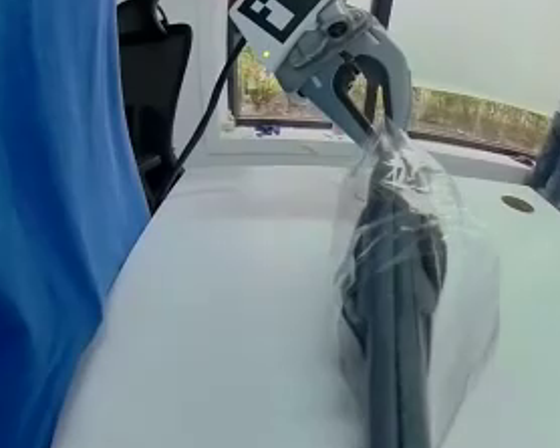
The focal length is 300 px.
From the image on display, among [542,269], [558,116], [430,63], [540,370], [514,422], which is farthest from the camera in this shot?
[430,63]

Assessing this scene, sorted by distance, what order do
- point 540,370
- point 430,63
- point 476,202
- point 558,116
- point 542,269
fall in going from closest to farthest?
point 540,370 → point 542,269 → point 476,202 → point 558,116 → point 430,63

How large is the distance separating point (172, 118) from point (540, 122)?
261.0cm

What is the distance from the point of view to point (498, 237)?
0.311 meters

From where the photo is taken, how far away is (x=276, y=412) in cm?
16.4

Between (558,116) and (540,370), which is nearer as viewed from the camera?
(540,370)

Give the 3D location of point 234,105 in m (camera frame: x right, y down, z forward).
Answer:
(-0.331, -0.796, 2.205)

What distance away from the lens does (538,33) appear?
160.4 centimetres

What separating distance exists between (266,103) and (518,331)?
7.781 feet

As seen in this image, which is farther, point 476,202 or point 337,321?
point 476,202

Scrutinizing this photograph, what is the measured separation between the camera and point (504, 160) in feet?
6.413

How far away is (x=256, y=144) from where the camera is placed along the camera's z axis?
6.664ft

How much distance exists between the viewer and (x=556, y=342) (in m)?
0.168

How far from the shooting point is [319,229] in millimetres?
339

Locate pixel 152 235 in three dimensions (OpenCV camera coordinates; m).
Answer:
(-0.141, 0.008, 0.356)

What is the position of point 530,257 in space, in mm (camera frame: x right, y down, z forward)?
(287, 26, 273)

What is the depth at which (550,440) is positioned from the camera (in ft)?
0.342

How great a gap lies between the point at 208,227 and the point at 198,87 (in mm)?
1880

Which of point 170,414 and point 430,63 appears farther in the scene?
point 430,63

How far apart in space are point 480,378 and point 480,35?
2.465 m

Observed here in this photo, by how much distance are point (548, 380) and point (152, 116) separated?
1210mm

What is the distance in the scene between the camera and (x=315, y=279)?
26.6cm

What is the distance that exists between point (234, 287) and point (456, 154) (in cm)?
218.6
